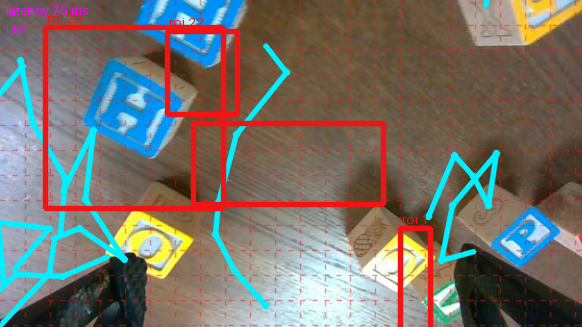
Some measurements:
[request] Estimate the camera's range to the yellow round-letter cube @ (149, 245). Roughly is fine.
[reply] 14 cm
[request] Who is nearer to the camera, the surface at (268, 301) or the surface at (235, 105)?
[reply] the surface at (235, 105)
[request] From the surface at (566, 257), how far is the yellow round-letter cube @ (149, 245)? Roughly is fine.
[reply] 28 cm
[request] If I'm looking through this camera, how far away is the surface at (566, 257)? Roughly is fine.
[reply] 21 cm
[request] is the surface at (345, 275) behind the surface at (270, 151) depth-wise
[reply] yes
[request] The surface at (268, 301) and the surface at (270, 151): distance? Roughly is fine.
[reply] 11 cm
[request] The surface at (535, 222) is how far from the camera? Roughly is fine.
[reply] 16 cm
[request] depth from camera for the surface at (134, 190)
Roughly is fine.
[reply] 16 cm
